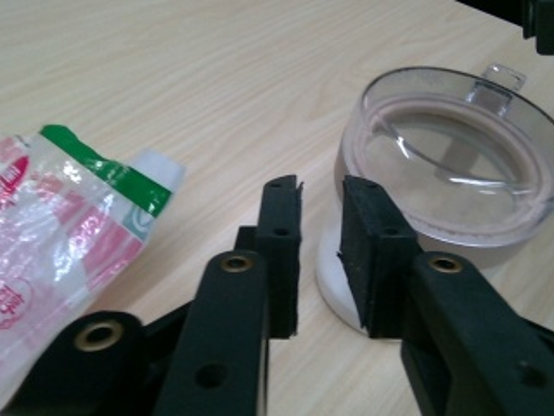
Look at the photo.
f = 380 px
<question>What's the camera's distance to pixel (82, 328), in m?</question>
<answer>0.064 m</answer>
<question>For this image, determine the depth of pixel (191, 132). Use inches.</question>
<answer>11.1 in</answer>
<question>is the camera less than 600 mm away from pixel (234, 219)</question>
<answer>yes</answer>
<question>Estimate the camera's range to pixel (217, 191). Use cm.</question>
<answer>24.6 cm</answer>
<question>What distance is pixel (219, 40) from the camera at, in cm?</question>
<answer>36.3 cm</answer>
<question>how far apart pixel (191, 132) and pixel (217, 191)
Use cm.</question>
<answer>6.2 cm</answer>
